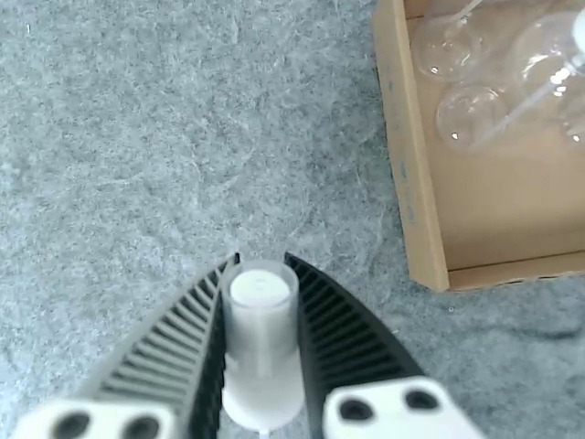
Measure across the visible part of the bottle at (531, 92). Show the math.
True span ≈ 5.9 cm
Edges: (498, 50), (555, 122)
Span in pixels = sqrt((555 - 498)^2 + (122 - 50)^2) = 92 px
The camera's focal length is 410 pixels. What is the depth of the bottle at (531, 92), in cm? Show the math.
Depth = focal length * true span / span in pixels = 410 * 5.9 / 92 = 26.3 cm
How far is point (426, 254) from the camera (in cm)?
21.4
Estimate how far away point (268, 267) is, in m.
0.119
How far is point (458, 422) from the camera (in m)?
0.071
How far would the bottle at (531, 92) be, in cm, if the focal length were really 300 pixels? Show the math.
Depth = focal length * true span / span in pixels = 300 * 5.9 / 92 = 19.2 cm
